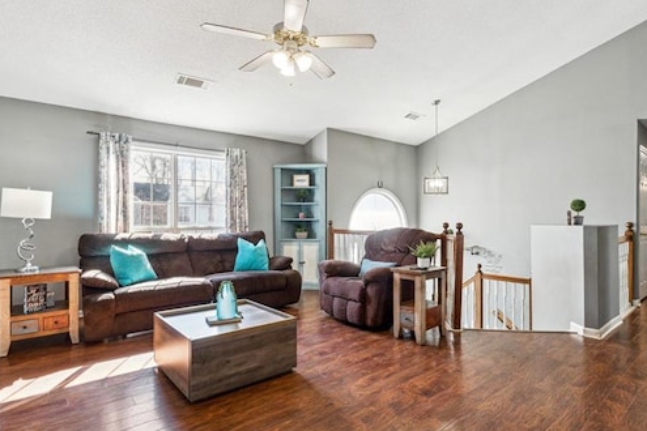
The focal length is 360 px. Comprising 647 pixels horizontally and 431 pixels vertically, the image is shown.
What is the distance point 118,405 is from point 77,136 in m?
3.62

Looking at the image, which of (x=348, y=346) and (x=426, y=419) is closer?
(x=426, y=419)

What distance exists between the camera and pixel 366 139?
682 centimetres

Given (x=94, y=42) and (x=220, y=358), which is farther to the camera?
(x=94, y=42)

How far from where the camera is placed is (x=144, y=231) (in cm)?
503

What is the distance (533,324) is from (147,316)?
444 centimetres

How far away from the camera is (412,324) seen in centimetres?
340

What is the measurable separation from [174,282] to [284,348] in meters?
1.92

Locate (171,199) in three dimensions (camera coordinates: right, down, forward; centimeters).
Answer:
(-219, -22, 529)

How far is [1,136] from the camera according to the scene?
4142 millimetres

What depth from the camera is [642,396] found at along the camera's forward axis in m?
2.22

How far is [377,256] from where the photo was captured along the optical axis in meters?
4.34

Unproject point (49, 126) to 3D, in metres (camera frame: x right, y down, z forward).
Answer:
(-3.24, -1.04, 4.41)

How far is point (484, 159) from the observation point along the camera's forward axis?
21.2 ft

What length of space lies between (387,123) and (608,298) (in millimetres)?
4157

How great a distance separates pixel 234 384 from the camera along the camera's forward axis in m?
2.41

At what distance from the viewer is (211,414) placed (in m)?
2.12

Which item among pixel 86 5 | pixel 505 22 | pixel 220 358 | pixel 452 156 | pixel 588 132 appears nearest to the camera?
pixel 220 358

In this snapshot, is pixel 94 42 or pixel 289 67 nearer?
pixel 289 67

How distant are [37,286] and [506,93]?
6938mm

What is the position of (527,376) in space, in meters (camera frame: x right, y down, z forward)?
(1.53, 1.21, 2.53)

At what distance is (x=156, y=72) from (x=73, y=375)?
10.1ft

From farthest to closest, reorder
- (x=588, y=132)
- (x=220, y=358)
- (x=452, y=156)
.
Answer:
(x=452, y=156) > (x=588, y=132) > (x=220, y=358)
